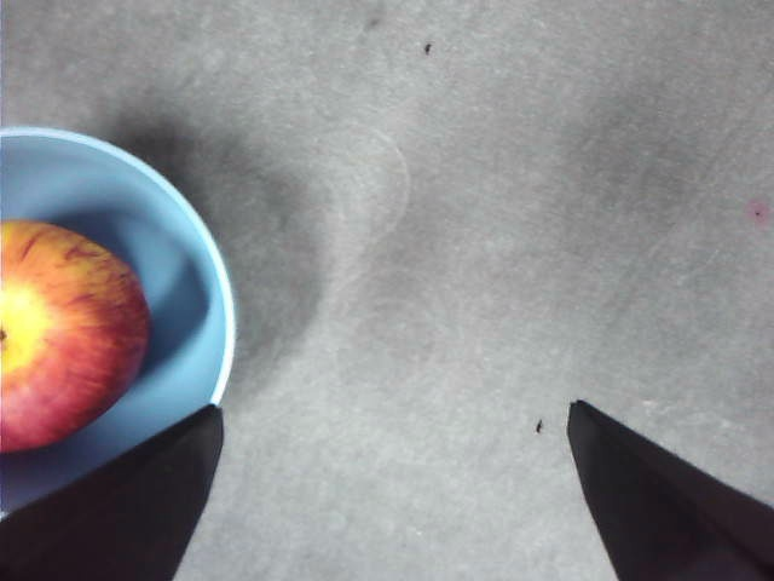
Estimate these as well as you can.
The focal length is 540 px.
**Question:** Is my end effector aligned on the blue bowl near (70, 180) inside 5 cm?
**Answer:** No

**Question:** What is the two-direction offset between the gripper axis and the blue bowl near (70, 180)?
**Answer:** 11.8 cm to the left, then 3.7 cm up

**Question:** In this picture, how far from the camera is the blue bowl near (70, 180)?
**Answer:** Around 19.7 cm

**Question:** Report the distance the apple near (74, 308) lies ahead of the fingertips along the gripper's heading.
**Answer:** Around 4.4 cm

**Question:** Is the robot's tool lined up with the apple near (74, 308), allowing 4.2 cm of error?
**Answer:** No

